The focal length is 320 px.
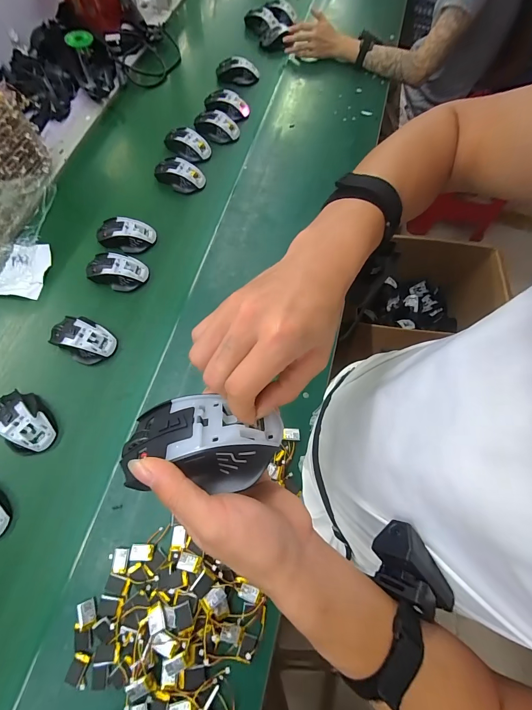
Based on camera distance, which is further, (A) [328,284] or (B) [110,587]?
(B) [110,587]

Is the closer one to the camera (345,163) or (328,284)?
(328,284)

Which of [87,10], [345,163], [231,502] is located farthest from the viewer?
[87,10]

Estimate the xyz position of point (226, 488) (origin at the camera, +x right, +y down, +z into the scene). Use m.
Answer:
(-0.027, 0.088, 0.209)

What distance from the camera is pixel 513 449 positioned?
0.645 ft

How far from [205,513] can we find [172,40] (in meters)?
1.34

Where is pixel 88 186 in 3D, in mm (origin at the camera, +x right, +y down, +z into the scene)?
(-418, -396, 748)

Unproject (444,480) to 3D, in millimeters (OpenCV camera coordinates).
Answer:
(126, 89, 231)

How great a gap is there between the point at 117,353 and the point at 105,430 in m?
0.14

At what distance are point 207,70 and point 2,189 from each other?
0.86 metres

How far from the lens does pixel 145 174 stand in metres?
0.87

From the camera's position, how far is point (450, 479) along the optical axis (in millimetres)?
226

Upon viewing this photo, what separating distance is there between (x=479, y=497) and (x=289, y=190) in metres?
0.76

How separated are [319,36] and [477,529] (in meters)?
1.26

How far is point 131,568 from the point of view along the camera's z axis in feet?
1.49

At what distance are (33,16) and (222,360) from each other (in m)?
1.27

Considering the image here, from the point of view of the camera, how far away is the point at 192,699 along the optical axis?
40.4cm

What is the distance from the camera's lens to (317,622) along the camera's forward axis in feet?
0.65

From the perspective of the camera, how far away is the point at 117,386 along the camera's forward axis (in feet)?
1.83

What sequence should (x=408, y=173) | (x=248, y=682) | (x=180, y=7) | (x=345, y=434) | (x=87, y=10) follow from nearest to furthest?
1. (x=408, y=173)
2. (x=345, y=434)
3. (x=248, y=682)
4. (x=87, y=10)
5. (x=180, y=7)

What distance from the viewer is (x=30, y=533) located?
47.8cm

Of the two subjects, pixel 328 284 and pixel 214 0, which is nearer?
pixel 328 284

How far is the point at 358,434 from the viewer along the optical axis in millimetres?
319
